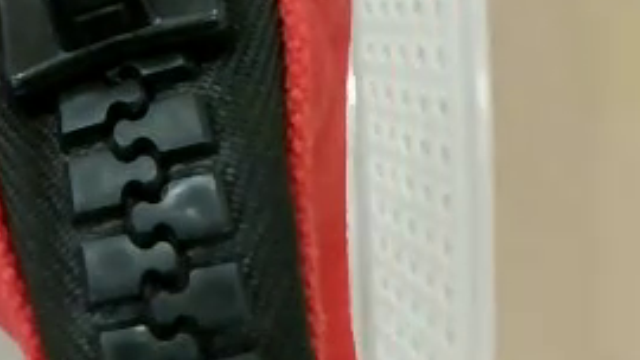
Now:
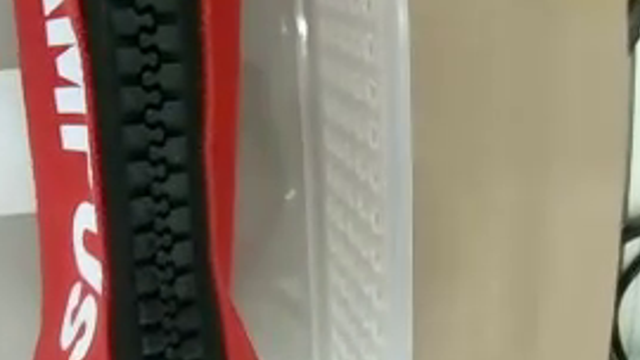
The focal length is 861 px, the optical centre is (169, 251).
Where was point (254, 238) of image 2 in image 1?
hidden
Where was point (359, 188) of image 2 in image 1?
[422, 301]
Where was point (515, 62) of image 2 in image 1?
[565, 155]
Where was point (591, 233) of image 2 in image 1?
[638, 327]
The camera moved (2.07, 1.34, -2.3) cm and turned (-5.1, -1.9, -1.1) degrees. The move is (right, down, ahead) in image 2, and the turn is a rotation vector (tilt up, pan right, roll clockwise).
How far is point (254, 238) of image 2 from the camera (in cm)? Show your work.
Match in image 1: hidden, so can't triangulate
Depth: about 30.3 cm
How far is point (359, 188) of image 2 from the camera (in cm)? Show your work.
Match in image 1: (422, 301)
Lens distortion: too large to triangulate
Depth: about 25.2 cm
